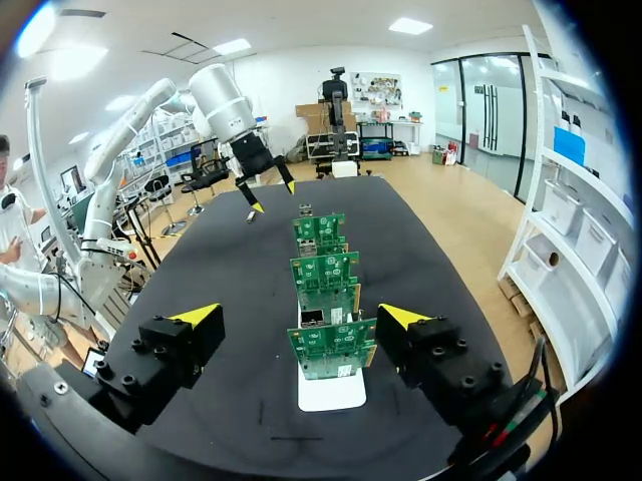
The range from the camera to the surface at 170,157 is 12.5 feet.
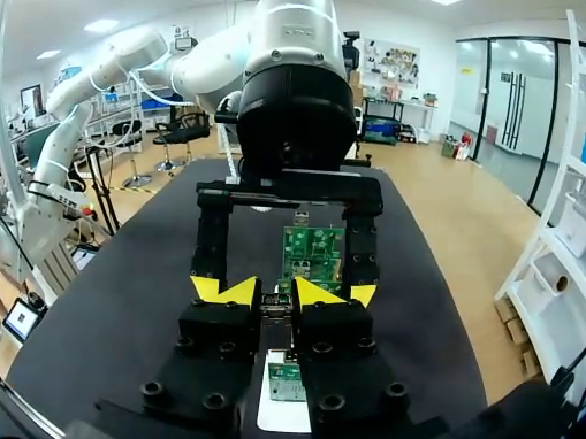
The range from the camera to the surface at 118,202 is 6.5 feet.
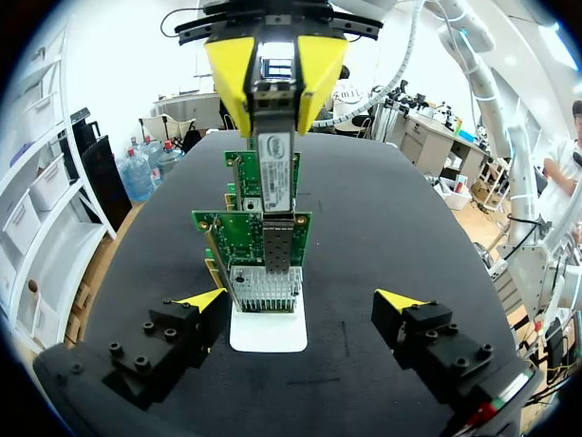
The range from the camera to the surface at 446,124 is 6.6 feet.
